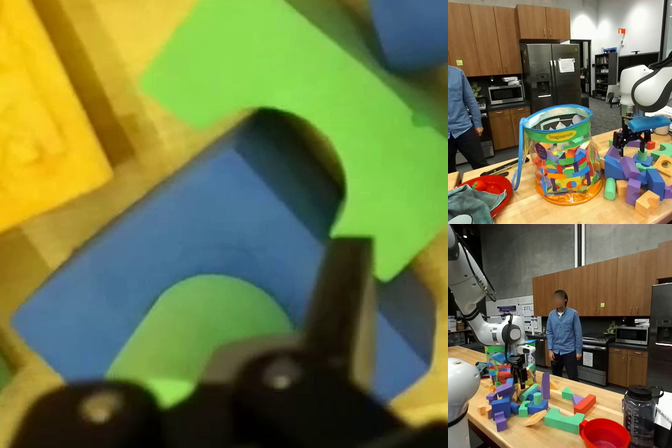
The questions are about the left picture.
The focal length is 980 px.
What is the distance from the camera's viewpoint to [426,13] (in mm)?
210

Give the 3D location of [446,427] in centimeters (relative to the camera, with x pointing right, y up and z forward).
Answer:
(2.2, -2.0, 9.6)

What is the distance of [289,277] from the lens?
245 millimetres

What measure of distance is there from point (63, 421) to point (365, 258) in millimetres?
53

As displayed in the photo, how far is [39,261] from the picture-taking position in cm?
30.6

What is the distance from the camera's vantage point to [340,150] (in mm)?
229

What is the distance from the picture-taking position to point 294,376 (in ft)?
0.376

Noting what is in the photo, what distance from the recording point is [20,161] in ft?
0.879

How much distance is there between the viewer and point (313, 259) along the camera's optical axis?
0.242 meters

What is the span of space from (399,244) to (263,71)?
0.169 feet

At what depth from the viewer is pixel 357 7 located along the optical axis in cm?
25.3

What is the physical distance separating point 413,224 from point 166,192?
0.061m

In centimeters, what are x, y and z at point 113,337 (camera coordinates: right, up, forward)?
(-2.6, -2.8, 26.3)

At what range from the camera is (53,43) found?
28.1cm

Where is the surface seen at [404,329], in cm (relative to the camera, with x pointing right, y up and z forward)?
(4.5, -2.7, 24.5)

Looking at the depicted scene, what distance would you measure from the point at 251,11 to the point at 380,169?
4.6 cm

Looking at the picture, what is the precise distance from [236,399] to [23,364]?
8.41 inches

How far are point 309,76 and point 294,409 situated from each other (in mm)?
128
